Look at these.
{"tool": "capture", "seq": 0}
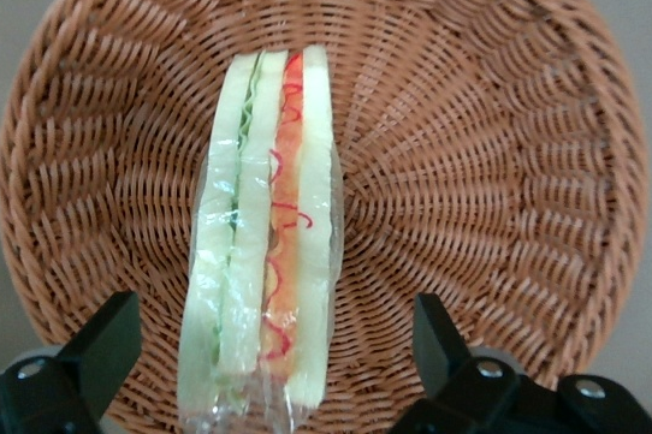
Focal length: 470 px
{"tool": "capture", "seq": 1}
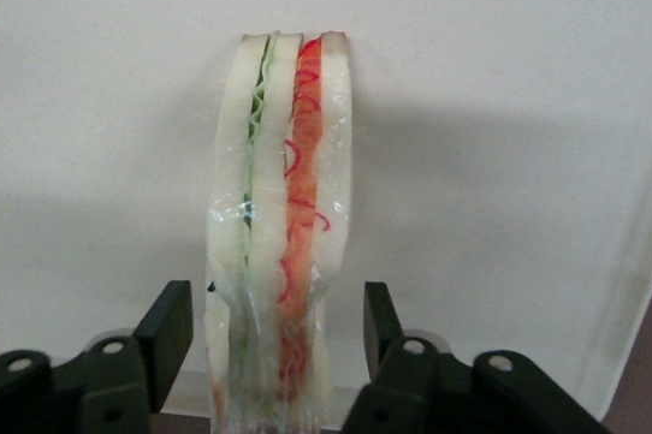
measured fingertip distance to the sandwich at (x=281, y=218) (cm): 3
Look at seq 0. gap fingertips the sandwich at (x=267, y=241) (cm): 2
